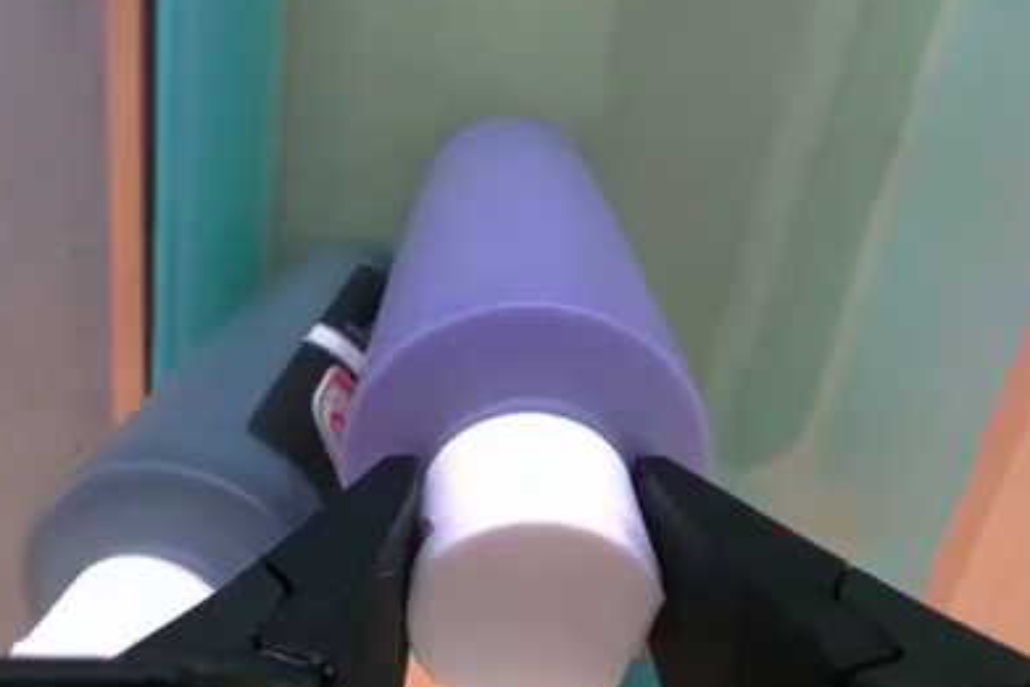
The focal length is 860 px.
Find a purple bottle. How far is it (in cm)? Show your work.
Pixel: (525, 388)
Opposite edges: (365, 374), (707, 470)
Apparent span = √((707 − 365)² + (470 − 374)²) = 355 px
True span ≈ 4.5 cm
Distance from the camera = focal length × true span ÷ apparent span = 860 × 4.5 ÷ 355 = 10.9 cm
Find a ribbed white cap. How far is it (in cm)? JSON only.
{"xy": [536, 590], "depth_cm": 8.8}
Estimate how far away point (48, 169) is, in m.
1.11
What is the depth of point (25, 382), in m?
1.24
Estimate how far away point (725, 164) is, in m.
0.23
